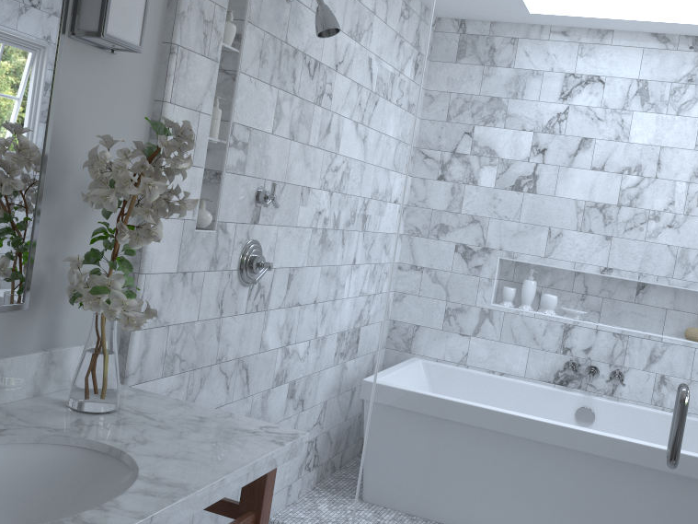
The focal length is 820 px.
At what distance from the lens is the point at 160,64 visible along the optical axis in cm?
228

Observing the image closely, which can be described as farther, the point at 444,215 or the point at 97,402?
the point at 444,215

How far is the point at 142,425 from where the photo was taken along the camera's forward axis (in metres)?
1.92

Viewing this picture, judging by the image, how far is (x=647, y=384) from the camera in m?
5.56

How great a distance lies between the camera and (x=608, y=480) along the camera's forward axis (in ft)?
15.5

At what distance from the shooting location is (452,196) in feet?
21.4

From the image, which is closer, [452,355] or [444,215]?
[452,355]

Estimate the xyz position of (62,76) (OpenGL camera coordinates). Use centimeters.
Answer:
(-68, 44, -194)

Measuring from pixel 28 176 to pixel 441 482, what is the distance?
12.2 feet

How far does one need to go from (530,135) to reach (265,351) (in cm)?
289

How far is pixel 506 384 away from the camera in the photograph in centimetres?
574

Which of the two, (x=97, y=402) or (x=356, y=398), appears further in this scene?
(x=356, y=398)

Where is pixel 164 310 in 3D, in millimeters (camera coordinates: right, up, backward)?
(-1120, -295, -4988)

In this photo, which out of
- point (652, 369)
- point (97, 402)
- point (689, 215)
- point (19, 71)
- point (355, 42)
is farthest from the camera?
point (355, 42)

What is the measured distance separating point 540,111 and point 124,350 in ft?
16.5

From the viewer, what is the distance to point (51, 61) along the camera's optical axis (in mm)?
1865

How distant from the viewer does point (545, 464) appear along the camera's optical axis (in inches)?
190

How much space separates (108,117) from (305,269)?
11.4 feet

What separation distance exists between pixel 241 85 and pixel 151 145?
4.03 metres

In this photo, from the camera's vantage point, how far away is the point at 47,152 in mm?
1898

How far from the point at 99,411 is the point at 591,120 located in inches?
212

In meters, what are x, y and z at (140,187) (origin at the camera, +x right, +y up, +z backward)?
(-0.45, 0.16, -1.76)

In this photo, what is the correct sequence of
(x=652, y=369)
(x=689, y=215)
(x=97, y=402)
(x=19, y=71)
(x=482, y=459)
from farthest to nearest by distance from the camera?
(x=689, y=215), (x=652, y=369), (x=482, y=459), (x=97, y=402), (x=19, y=71)
